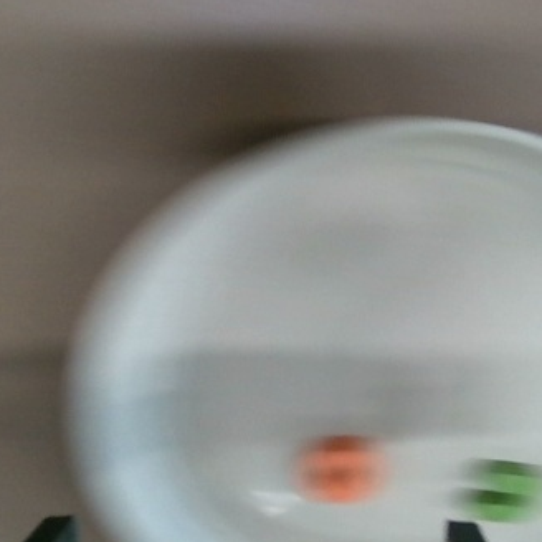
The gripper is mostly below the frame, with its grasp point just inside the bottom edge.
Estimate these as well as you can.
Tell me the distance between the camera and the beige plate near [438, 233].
7.7 in

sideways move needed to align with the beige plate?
right 2.0 in

